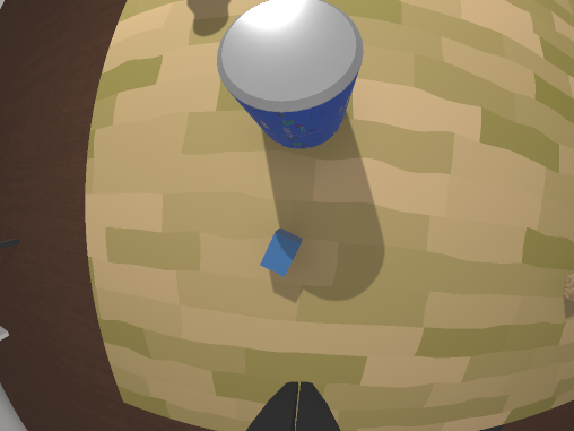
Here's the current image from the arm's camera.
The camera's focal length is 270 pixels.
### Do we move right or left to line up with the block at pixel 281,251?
left

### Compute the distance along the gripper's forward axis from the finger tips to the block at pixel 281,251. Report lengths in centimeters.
10.7 centimeters

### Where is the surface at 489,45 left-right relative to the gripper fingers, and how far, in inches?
right by 7.7 inches

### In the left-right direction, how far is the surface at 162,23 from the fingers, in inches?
left by 6.5 inches

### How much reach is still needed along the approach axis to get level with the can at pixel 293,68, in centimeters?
2.1 centimeters

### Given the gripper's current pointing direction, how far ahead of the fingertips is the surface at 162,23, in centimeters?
12.8 centimeters

